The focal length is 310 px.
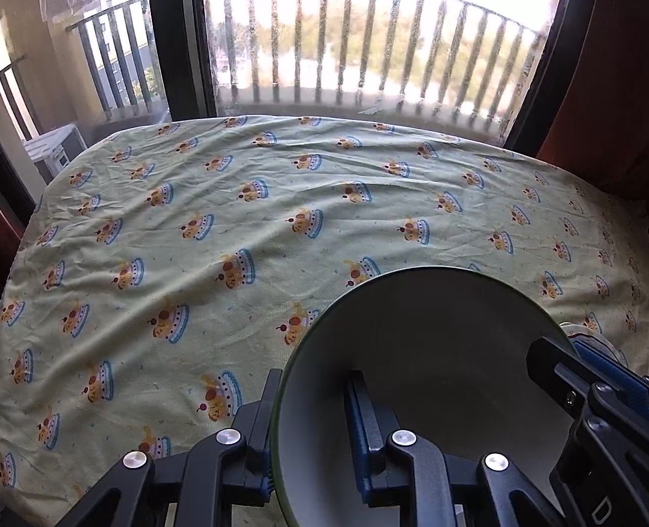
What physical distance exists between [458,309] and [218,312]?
0.193 meters

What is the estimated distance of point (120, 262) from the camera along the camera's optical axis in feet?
0.881

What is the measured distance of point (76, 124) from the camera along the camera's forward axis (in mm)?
1601

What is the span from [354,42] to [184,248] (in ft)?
1.773

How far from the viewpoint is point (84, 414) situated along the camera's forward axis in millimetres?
177

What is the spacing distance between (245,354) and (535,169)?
55.6cm

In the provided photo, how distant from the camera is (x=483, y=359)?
0.118 metres

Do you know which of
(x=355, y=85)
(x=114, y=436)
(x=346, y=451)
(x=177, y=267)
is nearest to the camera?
(x=346, y=451)

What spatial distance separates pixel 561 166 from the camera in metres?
0.488

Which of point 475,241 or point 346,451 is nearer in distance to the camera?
point 346,451

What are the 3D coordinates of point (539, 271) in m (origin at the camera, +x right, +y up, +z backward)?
(0.255, -0.002, -0.305)

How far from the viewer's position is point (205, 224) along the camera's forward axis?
306mm

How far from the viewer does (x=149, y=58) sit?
5.021 feet

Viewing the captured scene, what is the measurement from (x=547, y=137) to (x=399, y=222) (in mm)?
471

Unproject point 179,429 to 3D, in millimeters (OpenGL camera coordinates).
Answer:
(-107, -119, -186)

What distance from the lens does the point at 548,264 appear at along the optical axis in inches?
12.40

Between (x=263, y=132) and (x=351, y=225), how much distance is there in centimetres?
21.2

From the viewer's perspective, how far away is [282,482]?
0.209 feet

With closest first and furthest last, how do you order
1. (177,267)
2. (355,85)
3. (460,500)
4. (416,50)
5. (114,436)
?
1. (460,500)
2. (114,436)
3. (177,267)
4. (416,50)
5. (355,85)

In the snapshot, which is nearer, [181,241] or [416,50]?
[181,241]

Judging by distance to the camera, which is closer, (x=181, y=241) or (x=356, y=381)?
(x=356, y=381)

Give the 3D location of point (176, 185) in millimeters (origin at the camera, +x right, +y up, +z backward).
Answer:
(-176, 98, -337)

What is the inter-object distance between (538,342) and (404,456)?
0.077 meters
